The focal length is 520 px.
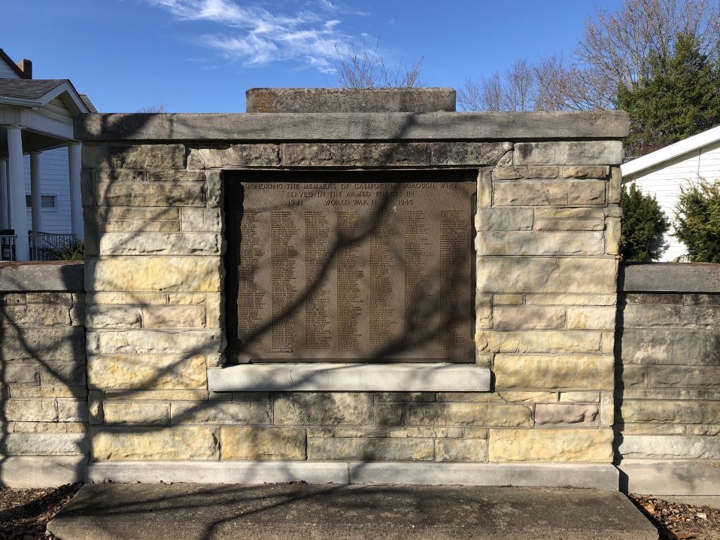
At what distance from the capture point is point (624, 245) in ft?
39.8

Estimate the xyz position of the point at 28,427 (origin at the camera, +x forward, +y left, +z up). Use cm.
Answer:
(391, 251, -119)

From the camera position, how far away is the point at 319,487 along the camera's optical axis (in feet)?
12.3

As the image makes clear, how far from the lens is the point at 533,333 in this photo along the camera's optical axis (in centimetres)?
378

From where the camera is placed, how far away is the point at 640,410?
12.8ft

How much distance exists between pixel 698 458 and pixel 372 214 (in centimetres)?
305

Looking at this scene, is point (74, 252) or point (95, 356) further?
point (74, 252)

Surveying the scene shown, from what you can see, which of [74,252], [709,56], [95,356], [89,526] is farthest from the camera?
[709,56]

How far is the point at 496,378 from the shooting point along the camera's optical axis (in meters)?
3.80

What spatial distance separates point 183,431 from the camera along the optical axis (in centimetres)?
381

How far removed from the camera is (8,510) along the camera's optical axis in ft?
12.0

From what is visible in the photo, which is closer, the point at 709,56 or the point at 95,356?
the point at 95,356

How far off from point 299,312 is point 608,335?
225 centimetres

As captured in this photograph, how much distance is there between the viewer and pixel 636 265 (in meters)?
3.85

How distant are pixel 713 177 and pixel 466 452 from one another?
10331 millimetres

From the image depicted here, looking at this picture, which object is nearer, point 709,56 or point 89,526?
point 89,526

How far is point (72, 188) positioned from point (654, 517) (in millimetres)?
14757

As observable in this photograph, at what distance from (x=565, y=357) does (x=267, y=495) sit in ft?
7.67

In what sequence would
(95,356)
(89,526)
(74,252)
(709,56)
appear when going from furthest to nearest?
(709,56)
(74,252)
(95,356)
(89,526)

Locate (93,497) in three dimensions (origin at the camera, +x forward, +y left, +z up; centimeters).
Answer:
(357, 184, -157)

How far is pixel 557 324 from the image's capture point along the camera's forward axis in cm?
377

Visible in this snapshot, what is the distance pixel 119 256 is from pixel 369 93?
2.23 metres

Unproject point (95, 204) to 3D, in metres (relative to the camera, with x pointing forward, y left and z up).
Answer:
(3.76, 1.92, 0.47)
